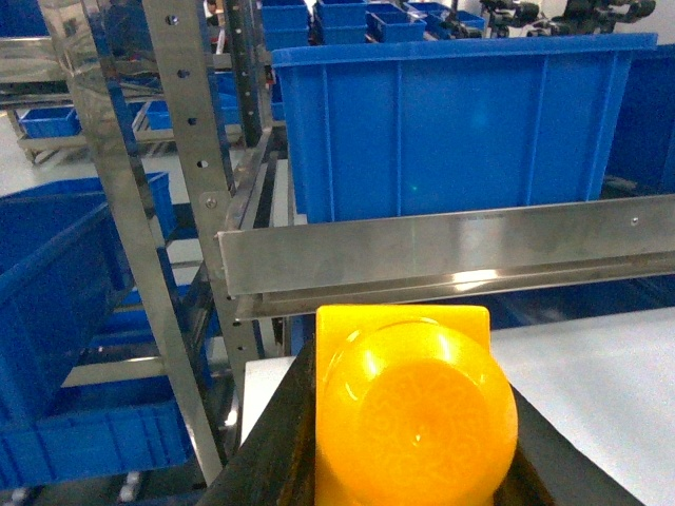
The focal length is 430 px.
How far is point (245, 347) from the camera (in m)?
0.657
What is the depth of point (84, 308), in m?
0.620
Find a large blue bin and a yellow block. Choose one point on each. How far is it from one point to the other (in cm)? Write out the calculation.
Large blue bin: pixel (465, 125), depth: about 39.0 cm
Yellow block: pixel (418, 419), depth: about 6.1 cm
Gap across the image: about 18.2 cm
Depth gap = 39.0 - 6.1 = 32.9 cm
Distance = sqrt(gap across the image^2 + depth gap^2) = sqrt(18.2^2 + 32.9^2) = 37.6 cm
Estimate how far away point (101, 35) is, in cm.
40.3
